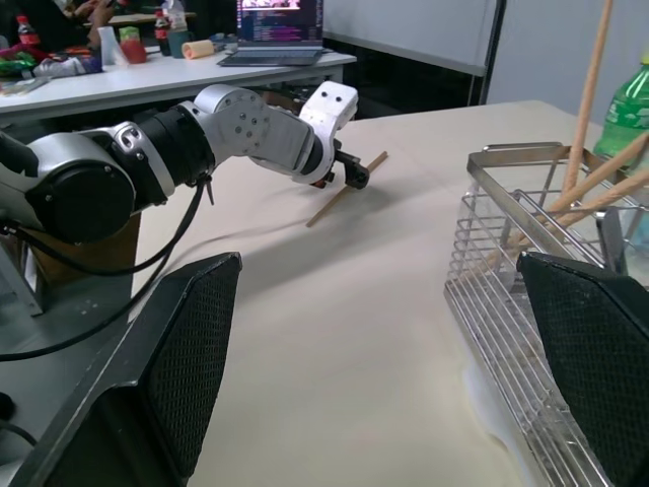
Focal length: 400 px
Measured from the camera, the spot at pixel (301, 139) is 15.6 in away.
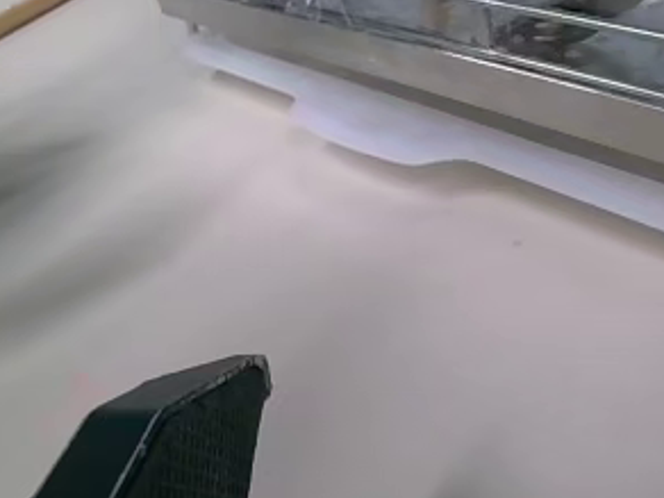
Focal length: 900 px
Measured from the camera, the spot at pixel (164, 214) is 8.7 in away.
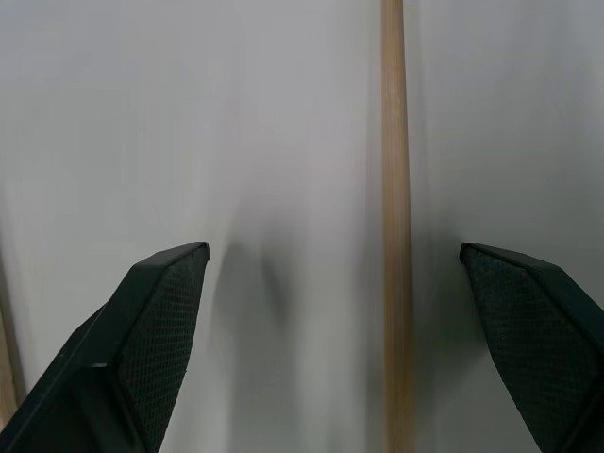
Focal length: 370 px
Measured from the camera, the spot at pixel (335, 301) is 4.0 in away.
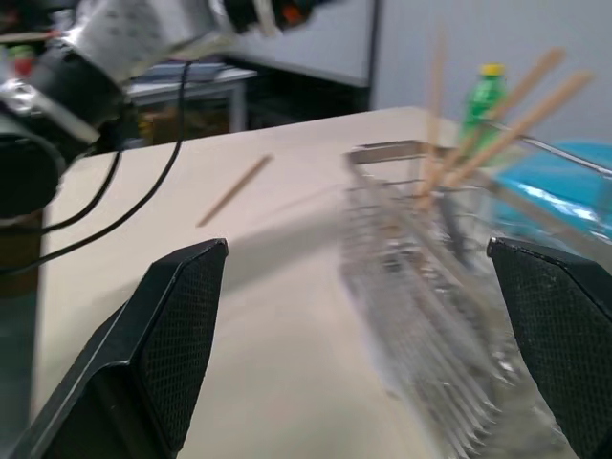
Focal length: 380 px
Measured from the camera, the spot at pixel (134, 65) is 10.5 in away.
